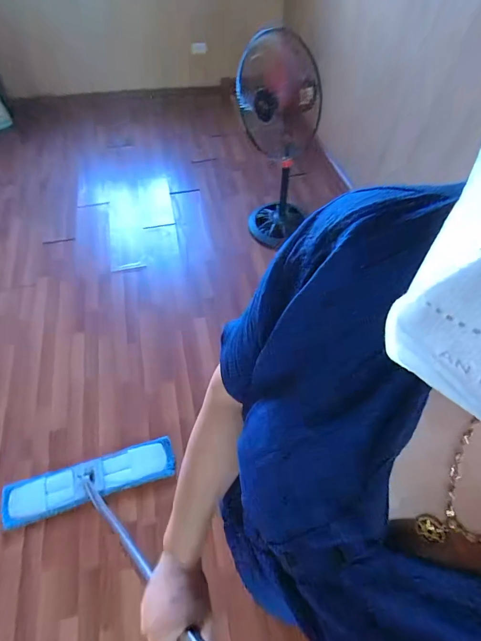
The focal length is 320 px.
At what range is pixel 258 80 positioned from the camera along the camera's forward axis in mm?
1393

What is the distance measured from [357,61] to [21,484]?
6.351 feet

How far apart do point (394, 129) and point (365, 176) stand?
220 mm

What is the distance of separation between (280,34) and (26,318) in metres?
1.675

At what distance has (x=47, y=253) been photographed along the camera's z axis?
1.732 m

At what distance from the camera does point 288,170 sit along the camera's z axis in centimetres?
162.2

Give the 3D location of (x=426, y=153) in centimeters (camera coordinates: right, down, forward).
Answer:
(92.8, -83.1, 160.6)

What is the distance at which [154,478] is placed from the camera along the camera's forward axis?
120.8 centimetres

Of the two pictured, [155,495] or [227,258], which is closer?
[155,495]

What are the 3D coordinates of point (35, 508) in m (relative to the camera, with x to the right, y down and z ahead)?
(-0.735, 0.674, 1.156)

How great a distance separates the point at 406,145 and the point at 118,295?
1639mm

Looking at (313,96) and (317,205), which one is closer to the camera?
(313,96)

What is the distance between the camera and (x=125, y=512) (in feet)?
3.810

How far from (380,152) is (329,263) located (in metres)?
1.625

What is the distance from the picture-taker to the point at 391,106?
135.7 cm

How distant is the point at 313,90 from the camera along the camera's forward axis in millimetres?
1165

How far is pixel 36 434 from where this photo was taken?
151.3 cm

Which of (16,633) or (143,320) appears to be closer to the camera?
(16,633)

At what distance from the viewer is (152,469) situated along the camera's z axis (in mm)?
1220

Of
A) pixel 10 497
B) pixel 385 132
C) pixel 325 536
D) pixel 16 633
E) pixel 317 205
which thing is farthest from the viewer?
pixel 317 205

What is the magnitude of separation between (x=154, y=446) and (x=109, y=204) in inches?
55.62

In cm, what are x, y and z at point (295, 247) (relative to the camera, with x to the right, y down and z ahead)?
(4.0, -5.3, 23.4)

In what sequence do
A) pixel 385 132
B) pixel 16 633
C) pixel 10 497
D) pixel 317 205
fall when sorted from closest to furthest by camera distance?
pixel 16 633, pixel 10 497, pixel 385 132, pixel 317 205
